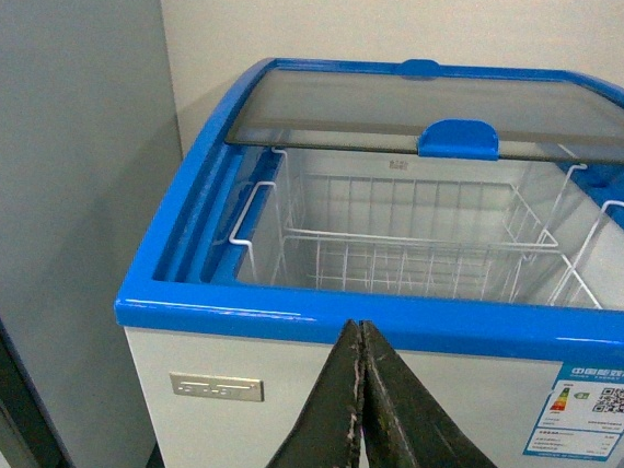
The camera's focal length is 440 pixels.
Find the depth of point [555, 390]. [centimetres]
28.1 cm.
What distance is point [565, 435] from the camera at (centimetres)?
30.3 cm.
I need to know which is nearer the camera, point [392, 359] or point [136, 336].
Point [392, 359].
